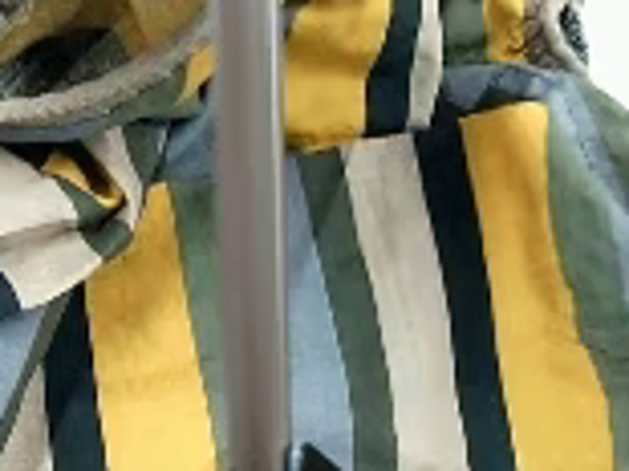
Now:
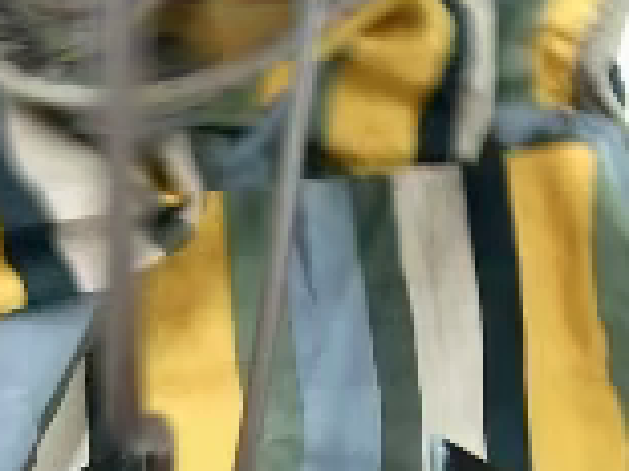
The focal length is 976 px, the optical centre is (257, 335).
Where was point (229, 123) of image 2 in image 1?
[164, 115]
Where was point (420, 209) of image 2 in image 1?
[372, 181]
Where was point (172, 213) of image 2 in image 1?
[110, 215]
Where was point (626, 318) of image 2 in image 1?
[591, 275]
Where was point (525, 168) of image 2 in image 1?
[478, 130]
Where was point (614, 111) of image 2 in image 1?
[572, 64]
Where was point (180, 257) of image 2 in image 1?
[130, 257]
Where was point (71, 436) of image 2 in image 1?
[32, 451]
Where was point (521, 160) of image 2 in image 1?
[473, 122]
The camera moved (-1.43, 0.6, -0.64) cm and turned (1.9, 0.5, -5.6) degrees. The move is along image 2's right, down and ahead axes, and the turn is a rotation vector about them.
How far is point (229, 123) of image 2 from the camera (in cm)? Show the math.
In image 1: (164, 115)
Lens distortion: small
With the camera's turn undone = (164, 115) rotated by (-1.9, -0.5, 5.6) degrees = (176, 140)
Shift in x = 176 - 229 = -53 px
Pixels from centre = 176 - 257 = -81 px
Depth = (focal length × move right - pixels from centre × move ahead) / shift = (976 × (-1.43) - (-81) × (-0.64)) / (-53) = (-1395.68 - 51.84) / (-53) = -1447.52 / (-53) = 27.3 cm
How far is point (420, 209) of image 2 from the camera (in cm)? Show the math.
In image 1: (372, 181)
Lens distortion: small
With the camera's turn undone = (372, 181) rotated by (-1.9, -0.5, 5.6) degrees = (376, 226)
Shift in x = 376 - 420 = -44 px
Pixels from centre = 376 - 257 = 119 px
Depth = (focal length × move right - pixels from centre × move ahead) / shift = (976 × (-1.43) - 119 × (-0.64)) / (-44) = (-1395.68 - (-76.16)) / (-44) = -1319.52 / (-44) = 30.0 cm
